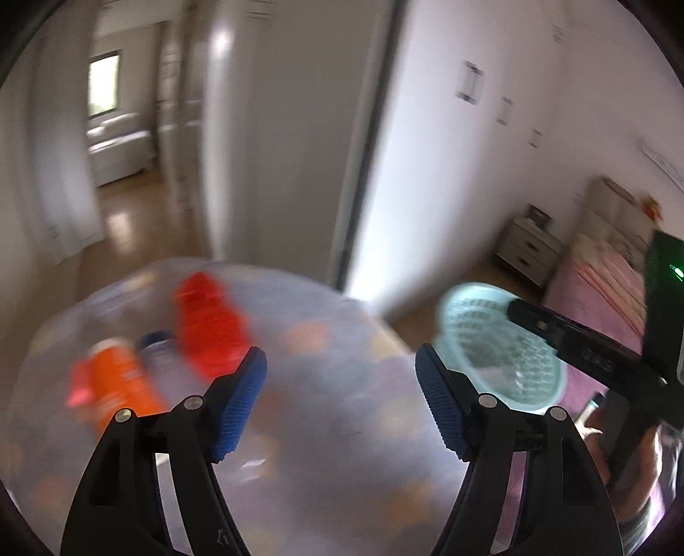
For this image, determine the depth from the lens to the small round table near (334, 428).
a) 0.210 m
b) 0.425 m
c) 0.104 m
a
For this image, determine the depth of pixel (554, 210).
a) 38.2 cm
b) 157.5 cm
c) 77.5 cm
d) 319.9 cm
b
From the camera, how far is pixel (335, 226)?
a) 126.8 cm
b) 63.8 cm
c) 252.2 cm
b
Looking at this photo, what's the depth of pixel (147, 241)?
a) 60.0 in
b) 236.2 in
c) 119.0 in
a
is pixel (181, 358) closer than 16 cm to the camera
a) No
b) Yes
a
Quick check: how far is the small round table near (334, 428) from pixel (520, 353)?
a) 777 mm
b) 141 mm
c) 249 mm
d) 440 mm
d
